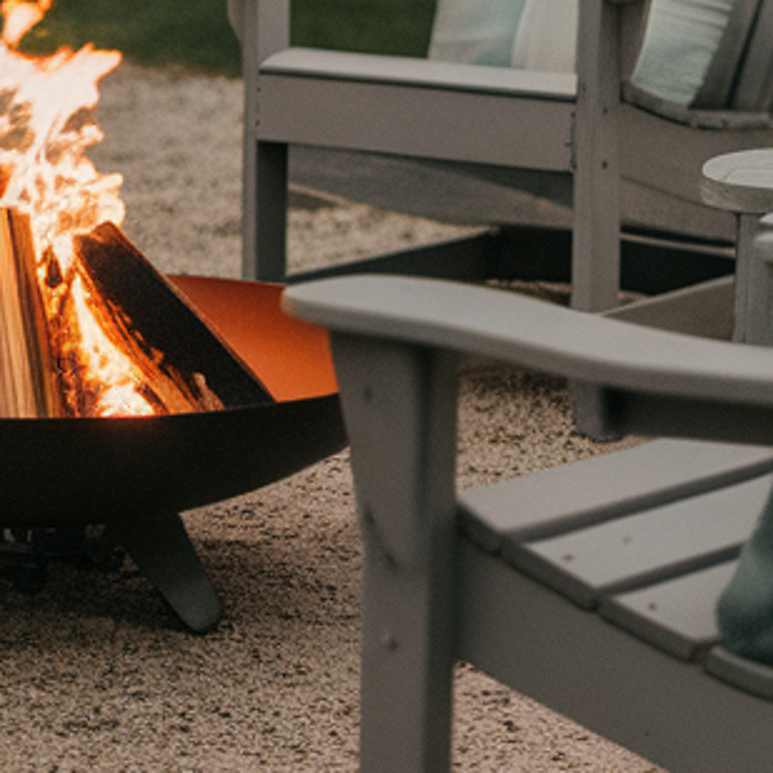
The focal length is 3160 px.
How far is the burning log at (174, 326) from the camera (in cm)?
349.4
